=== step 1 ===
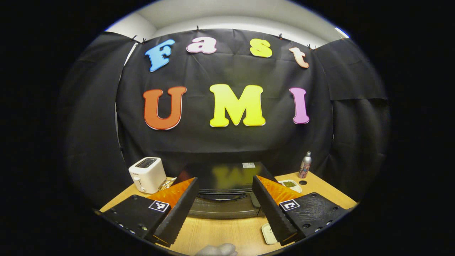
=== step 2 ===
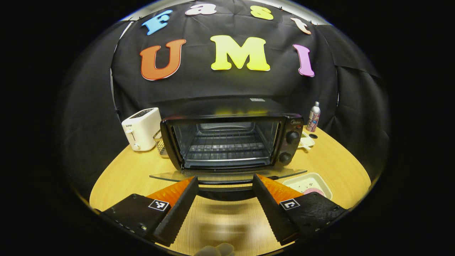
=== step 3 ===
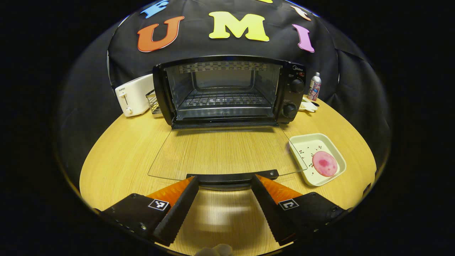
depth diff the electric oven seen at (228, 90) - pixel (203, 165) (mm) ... 188
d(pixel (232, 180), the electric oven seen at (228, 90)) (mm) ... 333
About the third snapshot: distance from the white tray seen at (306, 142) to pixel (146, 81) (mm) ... 578
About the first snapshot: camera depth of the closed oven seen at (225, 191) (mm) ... 245
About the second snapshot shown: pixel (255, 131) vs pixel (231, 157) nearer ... pixel (231, 157)
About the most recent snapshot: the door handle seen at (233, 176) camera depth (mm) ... 159
